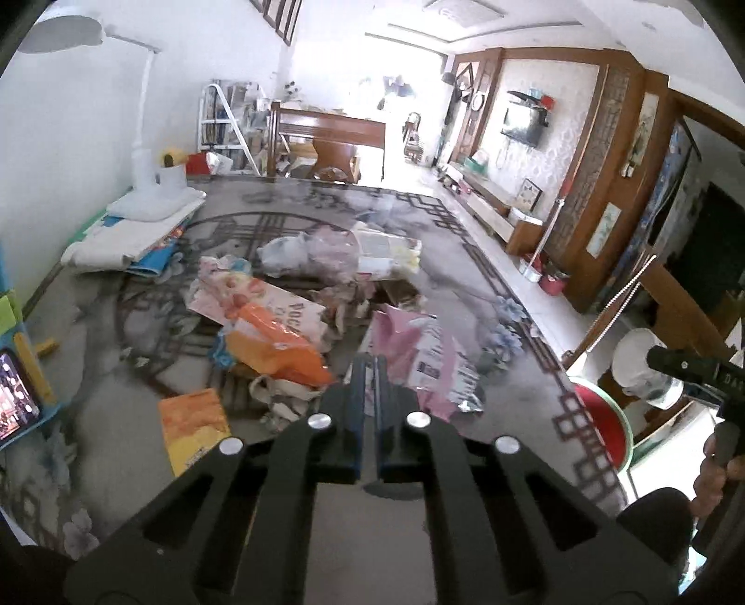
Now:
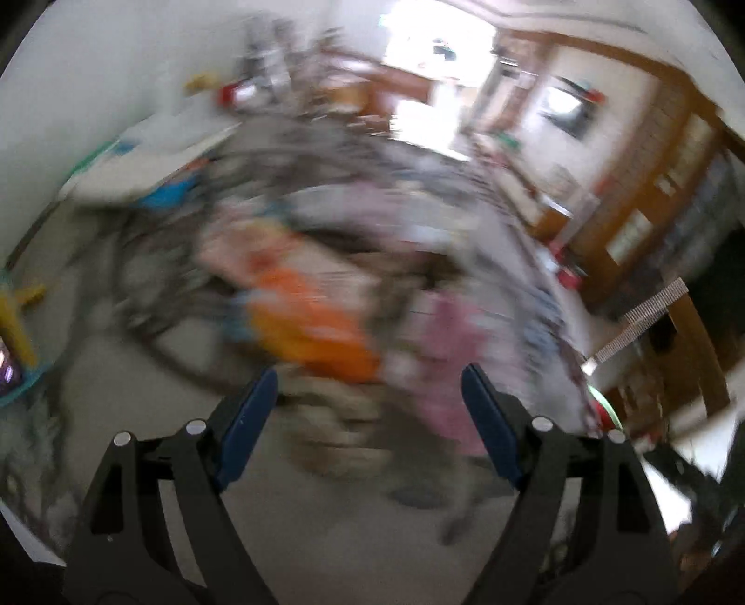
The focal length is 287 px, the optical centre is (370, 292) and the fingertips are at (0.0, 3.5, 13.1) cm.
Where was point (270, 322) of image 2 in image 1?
[243, 346]
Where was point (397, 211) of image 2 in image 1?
[349, 248]
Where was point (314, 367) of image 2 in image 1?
[278, 378]
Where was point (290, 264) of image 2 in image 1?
[256, 302]
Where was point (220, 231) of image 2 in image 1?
[201, 284]
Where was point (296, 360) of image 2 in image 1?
[263, 374]
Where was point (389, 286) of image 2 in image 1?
[349, 313]
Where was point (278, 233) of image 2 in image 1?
[247, 280]
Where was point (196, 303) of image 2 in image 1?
[189, 344]
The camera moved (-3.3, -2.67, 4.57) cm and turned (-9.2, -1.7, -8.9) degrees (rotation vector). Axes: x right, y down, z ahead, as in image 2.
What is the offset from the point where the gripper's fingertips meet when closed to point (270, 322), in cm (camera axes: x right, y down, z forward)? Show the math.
In image 1: (243, 346)
Lens distortion: small
Corrected for the turn = (243, 346) rotated by (9.2, 1.7, 8.9) degrees = (251, 280)
Disparity in y = 280 - 322 = -42 px
Pixels from centre = 280 - 292 = -12 px
Depth = (focal length * move down - pixels from centre * move ahead) / disparity = (287 * (-2.67) - (-12) * 4.57) / (-42) = (-766.29 - (-54.84)) / (-42) = -711.45 / (-42) = 16.9 cm
Right of the camera: about -6.2 cm
Down from the camera: about 1.9 cm
Offset = (right, down, depth) - fingertips = (-6.2, 1.9, 16.9) - (0.0, 3.5, 13.1) = (-6.2, -1.6, 3.8) cm
Would closing now pinch that exact spot? no
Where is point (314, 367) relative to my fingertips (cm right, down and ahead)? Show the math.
In image 1: (278, 378)
Lens distortion: small
Corrected for the turn = (278, 378) rotated by (9.2, 1.7, 8.9) degrees = (282, 315)
Disparity in y = 315 - 367 = -52 px
Pixels from centre = 315 - 292 = 23 px
Depth = (focal length * move down - pixels from centre * move ahead) / disparity = (287 * (-2.67) - 23 * 4.57) / (-52) = (-766.29 - 105.11) / (-52) = -871.4 / (-52) = 16.8 cm
Right of the camera: about -3.4 cm
Down from the camera: about 4.5 cm
Offset = (right, down, depth) - fingertips = (-3.4, 4.5, 16.8) - (0.0, 3.5, 13.1) = (-3.4, 1.0, 3.7) cm
Would closing now pinch that exact spot? no
